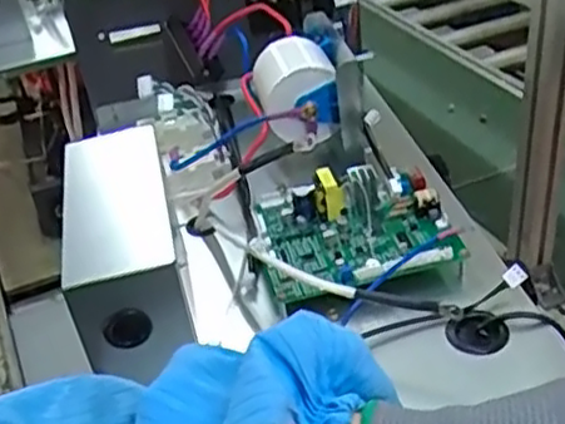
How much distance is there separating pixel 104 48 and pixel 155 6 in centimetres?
9.3

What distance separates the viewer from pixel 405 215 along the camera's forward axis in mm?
635

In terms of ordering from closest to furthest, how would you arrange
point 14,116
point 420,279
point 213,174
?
point 420,279 → point 213,174 → point 14,116

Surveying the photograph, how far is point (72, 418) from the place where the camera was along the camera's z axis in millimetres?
279

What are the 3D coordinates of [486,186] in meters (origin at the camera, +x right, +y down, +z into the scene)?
(0.311, -0.039, 1.198)

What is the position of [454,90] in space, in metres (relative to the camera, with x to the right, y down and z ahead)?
(0.313, -0.221, 1.434)

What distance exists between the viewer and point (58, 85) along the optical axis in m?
1.22

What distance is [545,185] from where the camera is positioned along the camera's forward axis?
92.5 cm

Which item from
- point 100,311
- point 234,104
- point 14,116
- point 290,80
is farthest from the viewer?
point 14,116

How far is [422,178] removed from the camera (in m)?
0.66

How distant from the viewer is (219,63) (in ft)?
2.70

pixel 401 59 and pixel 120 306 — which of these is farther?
pixel 401 59

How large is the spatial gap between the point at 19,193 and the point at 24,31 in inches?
14.27

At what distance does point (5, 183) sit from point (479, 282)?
1.02 meters

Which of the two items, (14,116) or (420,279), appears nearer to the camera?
(420,279)

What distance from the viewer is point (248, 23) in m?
0.85

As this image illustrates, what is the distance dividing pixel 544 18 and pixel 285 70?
306mm

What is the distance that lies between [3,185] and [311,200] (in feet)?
2.98

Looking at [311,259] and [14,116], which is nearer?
[311,259]

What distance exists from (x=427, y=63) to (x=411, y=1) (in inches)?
20.86

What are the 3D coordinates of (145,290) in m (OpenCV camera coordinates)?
(-0.084, 0.048, 0.491)

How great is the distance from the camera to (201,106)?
0.80 meters

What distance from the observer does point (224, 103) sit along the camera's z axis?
0.88m
